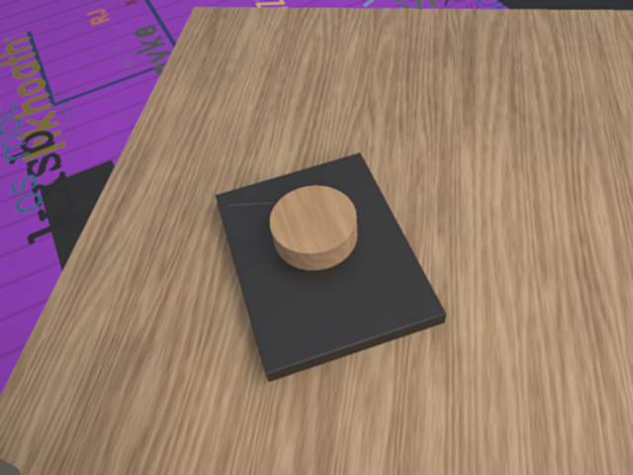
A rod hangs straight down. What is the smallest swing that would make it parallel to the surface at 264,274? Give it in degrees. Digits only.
90

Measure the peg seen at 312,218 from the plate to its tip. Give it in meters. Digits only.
0.013

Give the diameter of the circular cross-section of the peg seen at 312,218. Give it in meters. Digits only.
0.038

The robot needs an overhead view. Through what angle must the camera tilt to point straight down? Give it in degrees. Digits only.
37

